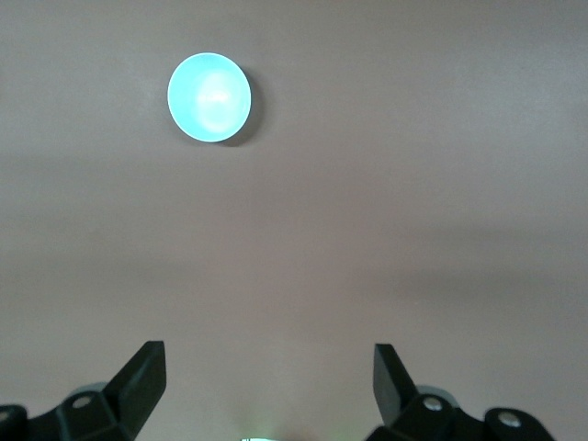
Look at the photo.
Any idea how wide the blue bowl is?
Roughly 0.123m
